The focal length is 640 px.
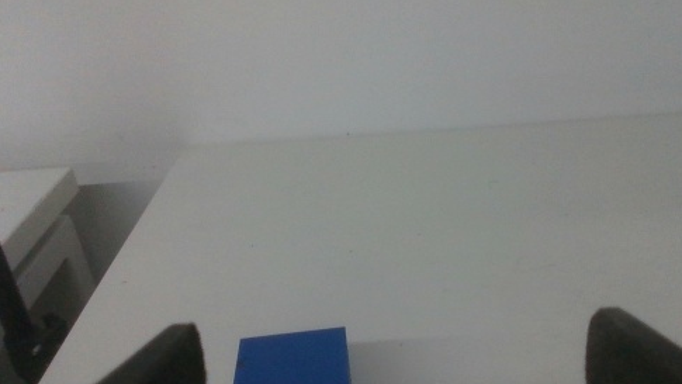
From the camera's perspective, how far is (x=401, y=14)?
597 mm

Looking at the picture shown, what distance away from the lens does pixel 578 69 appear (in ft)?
2.000

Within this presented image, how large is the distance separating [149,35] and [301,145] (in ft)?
0.582

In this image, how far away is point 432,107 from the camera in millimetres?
639

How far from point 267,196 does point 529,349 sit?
0.284 metres

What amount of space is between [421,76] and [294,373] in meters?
0.402

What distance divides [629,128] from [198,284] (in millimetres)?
432

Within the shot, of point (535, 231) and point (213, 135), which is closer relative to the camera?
point (535, 231)

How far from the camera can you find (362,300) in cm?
41.6

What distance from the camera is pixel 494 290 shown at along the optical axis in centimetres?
40.8

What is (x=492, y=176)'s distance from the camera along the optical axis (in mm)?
552

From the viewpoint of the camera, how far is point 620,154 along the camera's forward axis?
0.564 meters

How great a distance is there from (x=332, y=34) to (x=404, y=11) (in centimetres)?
7.1

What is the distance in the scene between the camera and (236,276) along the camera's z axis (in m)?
0.457

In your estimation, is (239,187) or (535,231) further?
(239,187)

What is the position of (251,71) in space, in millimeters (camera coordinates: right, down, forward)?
(-88, -119, 633)

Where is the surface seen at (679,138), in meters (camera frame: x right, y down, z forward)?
(0.316, -0.050, 0.581)

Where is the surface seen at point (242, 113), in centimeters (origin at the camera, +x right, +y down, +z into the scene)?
(-9.9, -8.0, 65.5)

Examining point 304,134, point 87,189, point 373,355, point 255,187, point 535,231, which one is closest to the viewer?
point 373,355

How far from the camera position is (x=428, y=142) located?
2.085 ft

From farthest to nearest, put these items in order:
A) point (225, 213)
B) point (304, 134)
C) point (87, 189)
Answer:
point (87, 189)
point (304, 134)
point (225, 213)

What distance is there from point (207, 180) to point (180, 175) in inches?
1.35

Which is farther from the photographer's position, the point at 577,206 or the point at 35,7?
the point at 35,7
